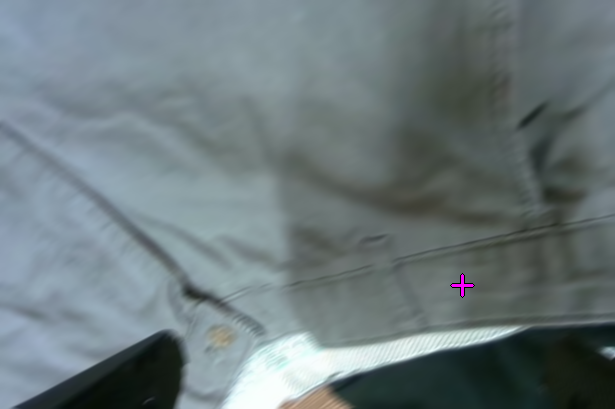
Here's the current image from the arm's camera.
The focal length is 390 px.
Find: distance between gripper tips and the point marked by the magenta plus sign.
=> 104 millimetres
